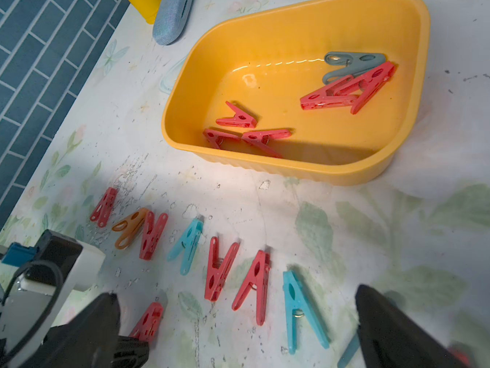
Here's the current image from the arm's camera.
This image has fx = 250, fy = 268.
Operator: Do the gripper's fingertips sit within 0.06 m of the red clothespin near (257, 276), measured in a straight line?
[A] Yes
[B] No
Robot: [B]
Operator: To line the gripper up with the dark teal clothespin near (296, 298) along the image's horizontal axis, should it move left or right?
[A] left
[B] right
Robot: [B]
